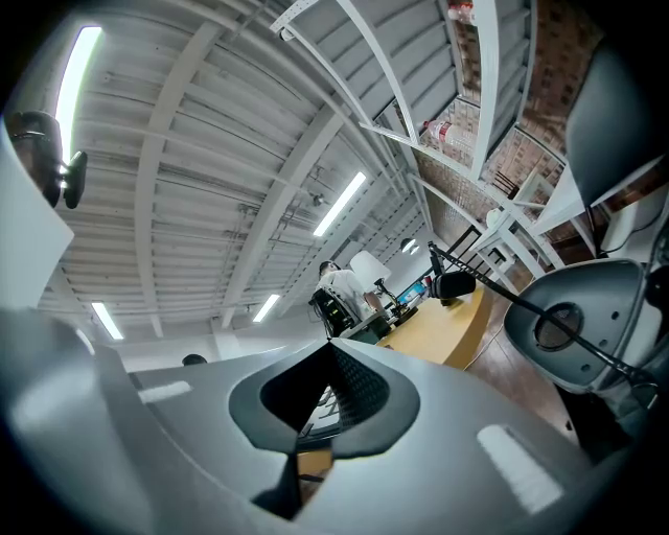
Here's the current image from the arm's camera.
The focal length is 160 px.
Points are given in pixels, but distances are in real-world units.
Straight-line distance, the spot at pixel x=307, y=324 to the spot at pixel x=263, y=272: 2.63 meters.
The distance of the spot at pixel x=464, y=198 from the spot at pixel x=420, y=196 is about 1.62 meters.
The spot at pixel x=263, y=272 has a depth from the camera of 3.37 meters.
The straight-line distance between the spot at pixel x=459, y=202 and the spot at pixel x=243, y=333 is 5.79 meters.
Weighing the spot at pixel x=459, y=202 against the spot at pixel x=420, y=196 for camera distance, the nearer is the spot at pixel x=459, y=202.
